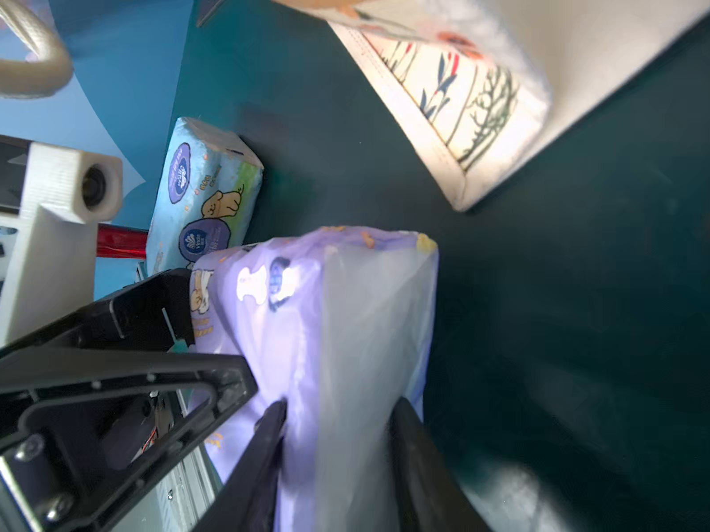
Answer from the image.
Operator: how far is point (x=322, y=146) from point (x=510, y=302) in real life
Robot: Approximately 0.138 meters.
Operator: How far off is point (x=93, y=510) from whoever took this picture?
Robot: Approximately 0.091 meters.
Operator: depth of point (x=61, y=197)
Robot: Approximately 0.115 meters.
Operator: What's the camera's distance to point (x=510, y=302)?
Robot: Approximately 0.111 meters.
